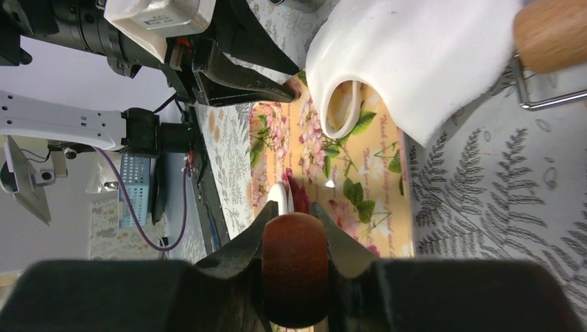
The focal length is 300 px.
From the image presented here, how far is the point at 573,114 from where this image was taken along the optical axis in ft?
0.392

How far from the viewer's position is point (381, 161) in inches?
7.88

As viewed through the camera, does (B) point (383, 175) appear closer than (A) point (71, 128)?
Yes

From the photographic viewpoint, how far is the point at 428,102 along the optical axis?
0.497 feet

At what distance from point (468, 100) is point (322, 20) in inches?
6.54

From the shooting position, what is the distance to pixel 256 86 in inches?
9.63

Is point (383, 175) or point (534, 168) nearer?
point (534, 168)

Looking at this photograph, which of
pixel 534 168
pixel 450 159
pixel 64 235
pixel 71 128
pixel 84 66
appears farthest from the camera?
pixel 64 235

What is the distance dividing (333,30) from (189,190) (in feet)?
1.866

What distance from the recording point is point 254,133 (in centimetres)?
35.3

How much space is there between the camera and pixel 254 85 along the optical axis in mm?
243

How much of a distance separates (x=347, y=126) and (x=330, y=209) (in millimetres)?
69

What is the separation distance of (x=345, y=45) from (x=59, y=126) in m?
0.462

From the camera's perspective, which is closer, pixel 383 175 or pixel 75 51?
pixel 383 175

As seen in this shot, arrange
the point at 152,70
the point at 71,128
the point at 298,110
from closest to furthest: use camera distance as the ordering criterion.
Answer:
the point at 298,110
the point at 71,128
the point at 152,70

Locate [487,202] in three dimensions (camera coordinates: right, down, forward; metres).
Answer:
(0.095, 0.016, 0.147)

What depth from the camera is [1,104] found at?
1.281 feet

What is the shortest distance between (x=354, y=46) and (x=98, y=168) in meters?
1.227

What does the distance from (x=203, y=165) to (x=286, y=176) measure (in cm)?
31.6

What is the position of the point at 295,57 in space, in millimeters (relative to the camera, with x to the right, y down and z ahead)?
(-1, -113, 299)

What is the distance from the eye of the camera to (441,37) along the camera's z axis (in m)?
0.146

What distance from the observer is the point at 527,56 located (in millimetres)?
111

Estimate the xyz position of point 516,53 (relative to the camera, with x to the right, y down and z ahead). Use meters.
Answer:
(0.095, -0.050, 0.128)
